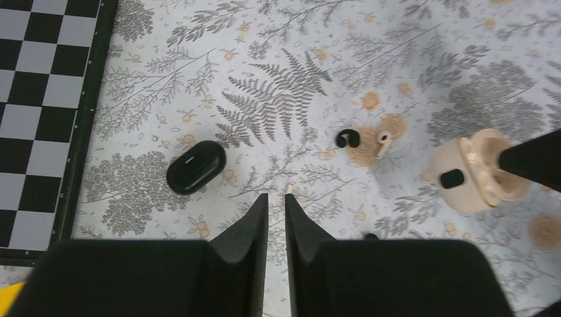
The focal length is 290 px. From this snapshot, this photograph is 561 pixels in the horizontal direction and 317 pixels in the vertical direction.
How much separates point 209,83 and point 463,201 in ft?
0.898

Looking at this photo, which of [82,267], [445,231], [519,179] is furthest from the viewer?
[445,231]

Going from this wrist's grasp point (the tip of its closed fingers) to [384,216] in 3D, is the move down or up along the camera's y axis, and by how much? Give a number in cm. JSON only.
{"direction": "down", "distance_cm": 4.1}

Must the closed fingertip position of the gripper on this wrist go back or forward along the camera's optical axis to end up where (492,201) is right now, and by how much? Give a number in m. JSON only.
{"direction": "forward", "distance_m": 0.038}

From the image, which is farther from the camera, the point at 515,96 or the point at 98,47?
the point at 515,96

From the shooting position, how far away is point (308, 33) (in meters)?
0.342

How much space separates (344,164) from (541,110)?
0.818 ft

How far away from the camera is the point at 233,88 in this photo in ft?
1.072

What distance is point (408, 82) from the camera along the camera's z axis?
0.336m

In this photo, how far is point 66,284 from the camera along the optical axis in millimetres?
30

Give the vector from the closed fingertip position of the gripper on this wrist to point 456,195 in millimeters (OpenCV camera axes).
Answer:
(127, 5, 52)

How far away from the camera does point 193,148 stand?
29.3 cm

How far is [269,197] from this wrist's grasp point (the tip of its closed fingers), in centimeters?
16.0

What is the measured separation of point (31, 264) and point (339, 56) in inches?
15.15

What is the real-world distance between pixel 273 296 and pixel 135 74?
29.0 cm

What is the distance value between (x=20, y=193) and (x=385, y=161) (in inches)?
14.86

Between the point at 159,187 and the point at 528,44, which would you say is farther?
the point at 528,44

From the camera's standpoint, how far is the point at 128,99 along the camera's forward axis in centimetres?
32.0

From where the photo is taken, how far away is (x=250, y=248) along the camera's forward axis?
7.5 cm

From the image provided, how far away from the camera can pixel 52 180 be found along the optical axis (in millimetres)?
281

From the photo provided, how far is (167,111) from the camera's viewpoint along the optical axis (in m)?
0.319

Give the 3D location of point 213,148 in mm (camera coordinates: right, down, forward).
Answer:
(-70, -13, 293)

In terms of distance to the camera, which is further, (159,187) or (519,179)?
(159,187)

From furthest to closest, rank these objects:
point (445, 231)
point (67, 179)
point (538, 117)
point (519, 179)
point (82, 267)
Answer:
point (538, 117) → point (445, 231) → point (67, 179) → point (519, 179) → point (82, 267)

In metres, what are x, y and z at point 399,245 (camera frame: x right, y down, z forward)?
(0.014, 0.010, 0.034)

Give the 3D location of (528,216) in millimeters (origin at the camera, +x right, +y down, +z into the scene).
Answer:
(275, 61, 313)
